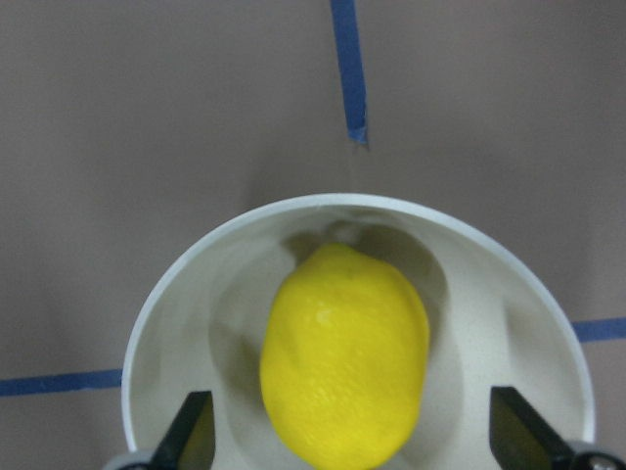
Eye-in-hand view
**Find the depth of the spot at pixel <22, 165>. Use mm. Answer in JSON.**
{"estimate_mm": 221}

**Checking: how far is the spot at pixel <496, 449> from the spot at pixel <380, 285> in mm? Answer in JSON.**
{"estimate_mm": 62}

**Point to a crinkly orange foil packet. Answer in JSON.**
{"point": null}

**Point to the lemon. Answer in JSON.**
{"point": [343, 358]}

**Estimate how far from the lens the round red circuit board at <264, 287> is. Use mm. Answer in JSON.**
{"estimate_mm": null}

